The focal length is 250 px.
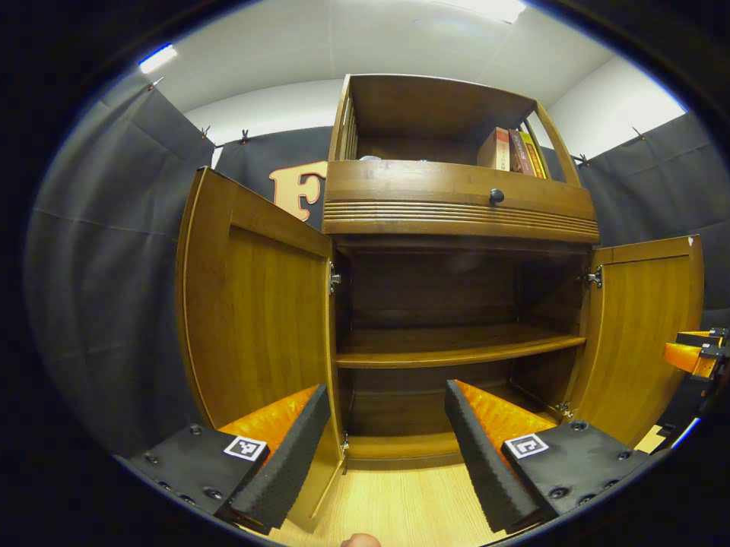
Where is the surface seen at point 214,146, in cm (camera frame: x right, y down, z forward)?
(-86.6, -80.7, 99.2)

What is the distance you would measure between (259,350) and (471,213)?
15.40 inches

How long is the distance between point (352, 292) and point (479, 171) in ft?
1.693

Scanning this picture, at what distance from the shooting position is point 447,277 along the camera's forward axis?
72.2 cm

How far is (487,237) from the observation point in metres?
0.386

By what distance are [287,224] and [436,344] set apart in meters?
0.415

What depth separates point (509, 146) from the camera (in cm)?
56.6

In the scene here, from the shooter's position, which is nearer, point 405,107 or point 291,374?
point 291,374

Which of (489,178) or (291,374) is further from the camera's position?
(489,178)

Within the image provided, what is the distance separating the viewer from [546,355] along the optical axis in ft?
1.709

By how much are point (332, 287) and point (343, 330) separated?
0.190 m

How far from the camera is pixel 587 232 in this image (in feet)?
1.182

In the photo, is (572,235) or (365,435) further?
(365,435)

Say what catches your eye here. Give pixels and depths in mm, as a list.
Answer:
- shoe cabinet [461,304]: 723 mm

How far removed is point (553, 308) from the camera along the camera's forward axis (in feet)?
1.684

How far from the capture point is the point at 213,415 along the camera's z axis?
4.47 inches

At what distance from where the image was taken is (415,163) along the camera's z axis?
398 mm

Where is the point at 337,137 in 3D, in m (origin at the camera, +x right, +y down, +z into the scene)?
(-0.068, -0.345, 0.465)
